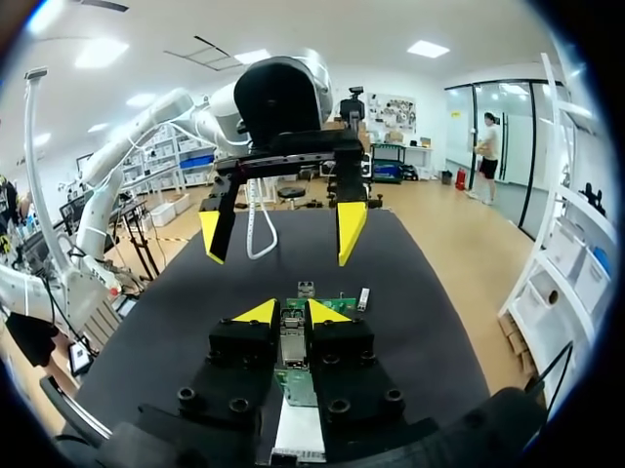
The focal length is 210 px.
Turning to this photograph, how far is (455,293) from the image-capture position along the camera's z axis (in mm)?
1124

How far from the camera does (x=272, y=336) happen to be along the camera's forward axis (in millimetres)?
80

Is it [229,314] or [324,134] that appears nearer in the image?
[324,134]

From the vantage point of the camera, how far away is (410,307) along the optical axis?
32.2cm

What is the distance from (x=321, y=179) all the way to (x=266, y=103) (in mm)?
3880

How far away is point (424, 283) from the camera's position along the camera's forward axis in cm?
37.0

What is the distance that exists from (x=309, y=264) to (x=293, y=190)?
186.0cm

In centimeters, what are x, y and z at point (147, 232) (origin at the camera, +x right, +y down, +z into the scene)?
(-221.3, 7.8, 244.1)

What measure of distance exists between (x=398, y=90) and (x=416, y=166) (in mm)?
1708

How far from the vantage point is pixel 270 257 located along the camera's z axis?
0.500 m

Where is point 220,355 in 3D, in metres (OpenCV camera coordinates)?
(-0.032, 0.052, 0.068)

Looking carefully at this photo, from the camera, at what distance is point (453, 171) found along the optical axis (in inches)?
142.70

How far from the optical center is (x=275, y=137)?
176 millimetres

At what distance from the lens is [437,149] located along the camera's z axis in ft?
11.950

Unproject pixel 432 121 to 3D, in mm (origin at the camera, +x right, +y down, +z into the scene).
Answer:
(2895, -2312, 3372)

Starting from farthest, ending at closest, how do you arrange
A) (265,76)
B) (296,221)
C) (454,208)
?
1. (454,208)
2. (296,221)
3. (265,76)

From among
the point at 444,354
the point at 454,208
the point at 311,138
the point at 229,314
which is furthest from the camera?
the point at 454,208

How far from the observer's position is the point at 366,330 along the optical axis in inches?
2.90

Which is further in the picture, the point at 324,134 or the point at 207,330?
the point at 207,330

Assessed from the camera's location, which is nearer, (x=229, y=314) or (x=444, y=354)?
(x=444, y=354)

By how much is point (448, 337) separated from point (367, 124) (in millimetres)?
4251

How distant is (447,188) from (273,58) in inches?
167.46

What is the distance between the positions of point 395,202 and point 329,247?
2.525 meters
